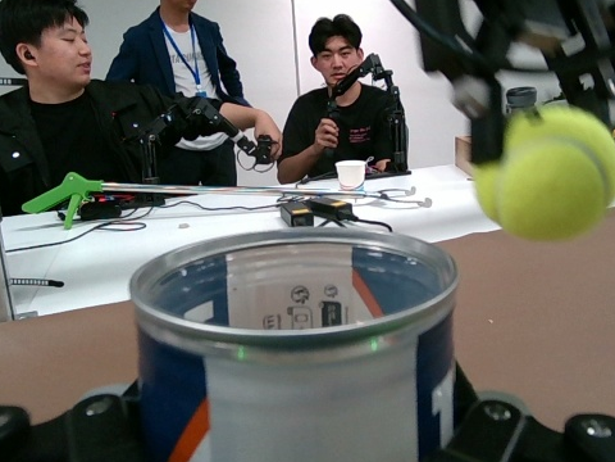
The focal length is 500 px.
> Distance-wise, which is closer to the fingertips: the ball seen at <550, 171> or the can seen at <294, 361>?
the can
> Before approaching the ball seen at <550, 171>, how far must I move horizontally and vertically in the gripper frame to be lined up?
right: 0.115 m, up: 0.062 m
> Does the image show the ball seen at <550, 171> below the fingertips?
no
